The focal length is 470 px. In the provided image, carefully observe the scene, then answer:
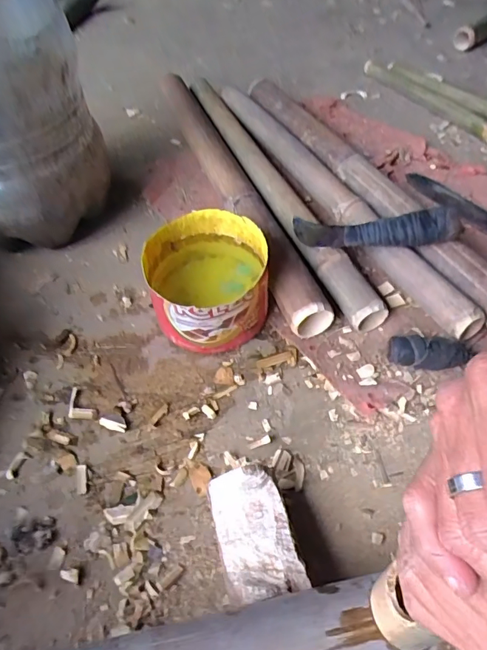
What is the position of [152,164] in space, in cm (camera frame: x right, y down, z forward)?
(-15.9, -28.2, 83.2)

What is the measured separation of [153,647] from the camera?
1.013ft

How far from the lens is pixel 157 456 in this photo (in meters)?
0.503

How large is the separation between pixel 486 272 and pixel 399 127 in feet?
1.383

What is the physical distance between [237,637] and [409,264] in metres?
0.452

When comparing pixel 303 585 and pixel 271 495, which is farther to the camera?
pixel 271 495

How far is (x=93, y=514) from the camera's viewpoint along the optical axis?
0.464m

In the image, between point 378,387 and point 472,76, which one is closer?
point 378,387

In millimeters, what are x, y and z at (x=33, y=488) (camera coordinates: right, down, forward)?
(-213, 165, 480)

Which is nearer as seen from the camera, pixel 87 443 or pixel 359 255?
pixel 87 443

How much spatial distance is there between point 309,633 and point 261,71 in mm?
1143

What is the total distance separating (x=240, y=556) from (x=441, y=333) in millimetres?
351

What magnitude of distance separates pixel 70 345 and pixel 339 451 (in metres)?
0.349

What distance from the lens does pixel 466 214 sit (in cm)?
68.2

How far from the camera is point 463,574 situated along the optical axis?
178 mm

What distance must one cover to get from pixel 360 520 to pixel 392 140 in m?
0.639

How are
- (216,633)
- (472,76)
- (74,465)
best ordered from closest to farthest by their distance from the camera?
1. (216,633)
2. (74,465)
3. (472,76)

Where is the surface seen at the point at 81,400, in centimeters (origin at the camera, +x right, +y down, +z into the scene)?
(-18.7, 8.6, 54.6)

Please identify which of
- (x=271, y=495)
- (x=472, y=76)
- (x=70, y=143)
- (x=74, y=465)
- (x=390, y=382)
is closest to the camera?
(x=271, y=495)

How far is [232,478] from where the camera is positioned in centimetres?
43.0

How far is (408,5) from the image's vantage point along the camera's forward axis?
116.0 cm

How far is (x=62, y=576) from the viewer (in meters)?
0.425

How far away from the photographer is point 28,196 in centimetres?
61.5
